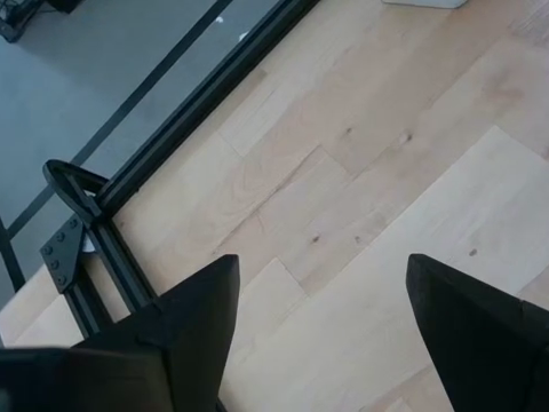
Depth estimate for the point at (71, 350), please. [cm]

Its depth is about 3.9 centimeters.

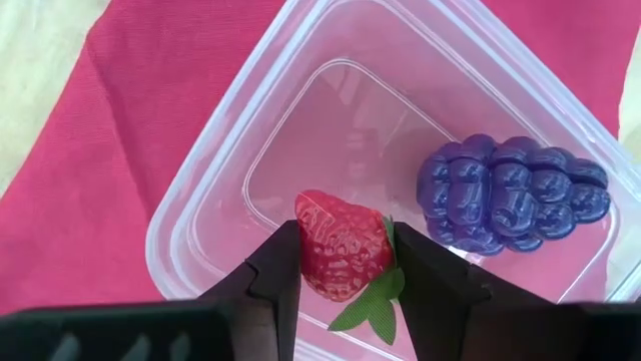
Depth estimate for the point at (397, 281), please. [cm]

Its depth is about 9.4 centimeters.

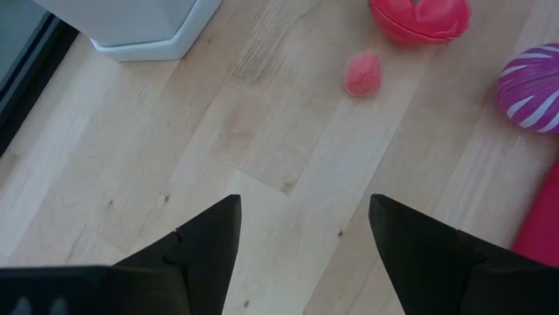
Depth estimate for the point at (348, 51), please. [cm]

Its depth is about 22.4 centimeters.

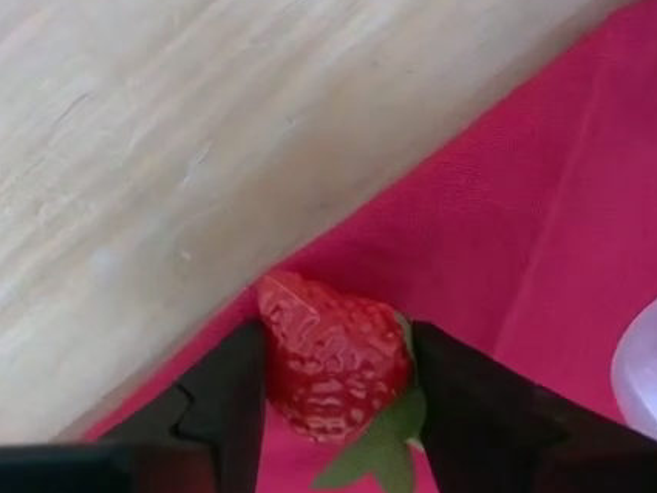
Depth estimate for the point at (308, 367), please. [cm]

Its depth is about 9.3 centimeters.

